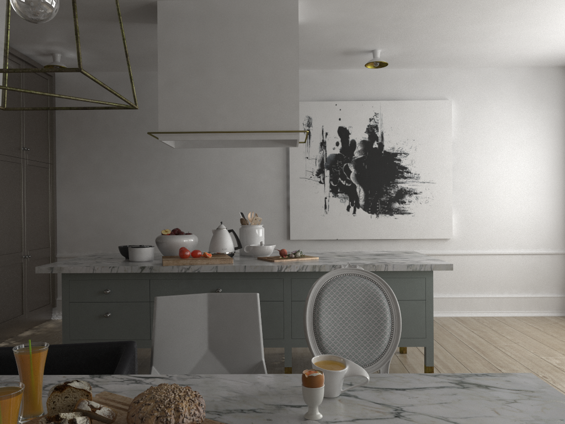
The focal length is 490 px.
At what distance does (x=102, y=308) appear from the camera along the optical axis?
2.86 m

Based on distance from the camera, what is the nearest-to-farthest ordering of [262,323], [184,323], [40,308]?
[184,323] → [262,323] → [40,308]

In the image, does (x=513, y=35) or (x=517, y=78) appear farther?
(x=517, y=78)

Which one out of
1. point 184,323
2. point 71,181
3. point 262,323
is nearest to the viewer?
point 184,323

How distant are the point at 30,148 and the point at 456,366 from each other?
3.87 meters

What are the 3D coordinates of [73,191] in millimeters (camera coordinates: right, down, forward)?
(-2024, -195, 4729)

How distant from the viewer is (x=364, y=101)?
15.3ft

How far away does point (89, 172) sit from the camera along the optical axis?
4726 millimetres

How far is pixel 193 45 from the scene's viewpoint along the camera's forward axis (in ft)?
10.2

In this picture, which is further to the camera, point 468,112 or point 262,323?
point 468,112

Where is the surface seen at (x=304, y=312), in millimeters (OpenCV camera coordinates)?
(82, 370, 1797)

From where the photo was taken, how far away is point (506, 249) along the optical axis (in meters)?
4.69

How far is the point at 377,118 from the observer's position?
4.65 metres

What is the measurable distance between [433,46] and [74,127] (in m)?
3.37

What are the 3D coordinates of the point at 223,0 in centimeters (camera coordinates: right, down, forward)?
(-38, -135, 312)

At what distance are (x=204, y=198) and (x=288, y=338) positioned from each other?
7.22ft

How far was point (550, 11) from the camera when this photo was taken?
3350 millimetres

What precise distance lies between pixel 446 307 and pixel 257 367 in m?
3.42

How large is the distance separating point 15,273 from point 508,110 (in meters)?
4.67

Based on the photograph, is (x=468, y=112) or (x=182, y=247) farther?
(x=468, y=112)

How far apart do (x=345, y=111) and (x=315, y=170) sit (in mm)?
626

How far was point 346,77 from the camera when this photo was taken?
4696 millimetres

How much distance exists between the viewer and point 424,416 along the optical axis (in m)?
1.07
